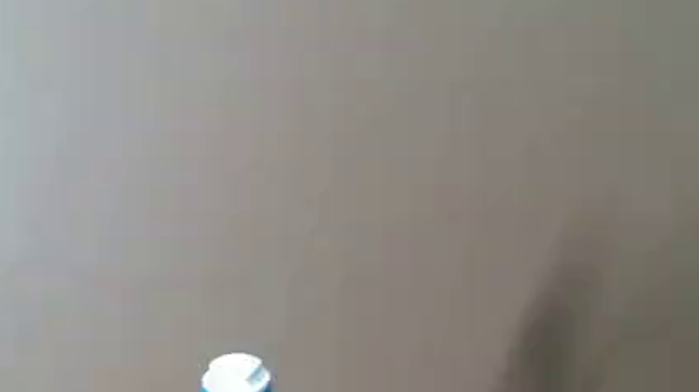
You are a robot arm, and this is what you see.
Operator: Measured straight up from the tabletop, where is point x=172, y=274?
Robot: 0.000 m
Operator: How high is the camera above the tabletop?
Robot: 0.242 m
